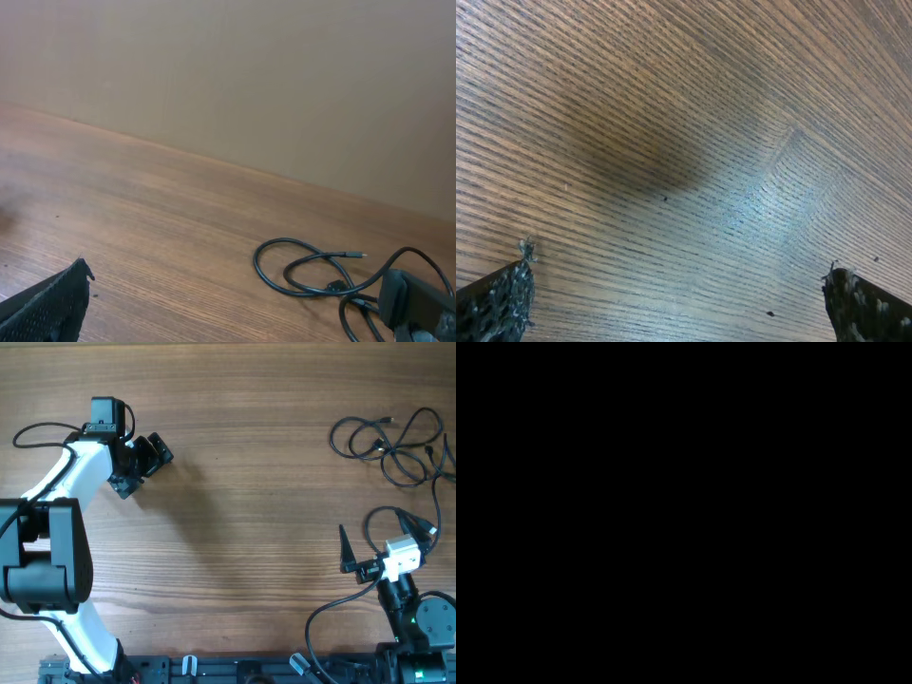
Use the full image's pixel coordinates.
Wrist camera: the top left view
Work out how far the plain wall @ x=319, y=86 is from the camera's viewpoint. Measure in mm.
~556 mm
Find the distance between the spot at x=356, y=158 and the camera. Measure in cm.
~58.6 cm
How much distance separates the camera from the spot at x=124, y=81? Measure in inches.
~25.9 in
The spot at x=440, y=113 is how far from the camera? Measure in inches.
~20.5 in
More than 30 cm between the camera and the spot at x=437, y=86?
yes
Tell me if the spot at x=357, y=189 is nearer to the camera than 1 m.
yes
